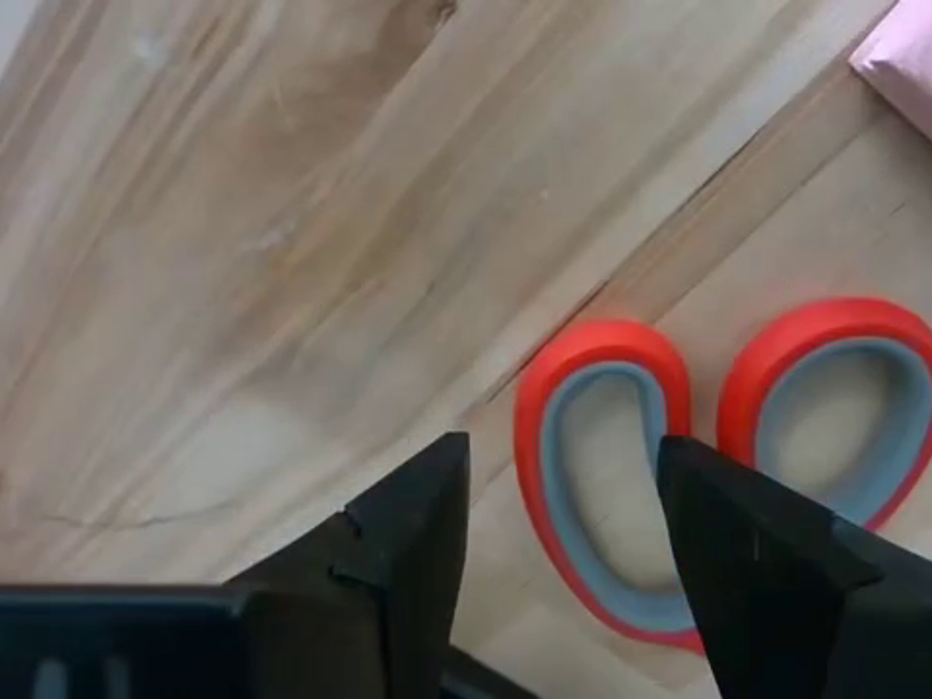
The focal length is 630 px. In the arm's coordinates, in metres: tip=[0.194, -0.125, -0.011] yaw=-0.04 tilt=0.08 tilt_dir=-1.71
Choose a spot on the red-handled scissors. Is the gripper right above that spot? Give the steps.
Red-handled scissors: pixel (731, 437)
Where the gripper would land: (576, 449)
Error right in the picture ≈ 0.025 m
Error up in the picture ≈ 0.006 m
Picture right, in the arm's axes = (cos(yaw), sin(yaw)) = (cos(-0.04), sin(-0.04)) = (0.999, -0.040)
Picture up, in the arm's axes = (-sin(yaw), cos(yaw)) = (0.040, 0.999)
Move = error right × picture right + error up × picture up = 0.025 × (0.999, -0.040) + 0.006 × (0.040, 0.999) = (0.025, 0.005) m
Goal = tip + move = (0.194, -0.125) + (0.025, 0.005) = (0.219, -0.120) m
Length of the move = √(0.025² + 0.005²) = 0.025 m
Lined up (within 0.02 m)? 0.025 ≥ 0.02, so no
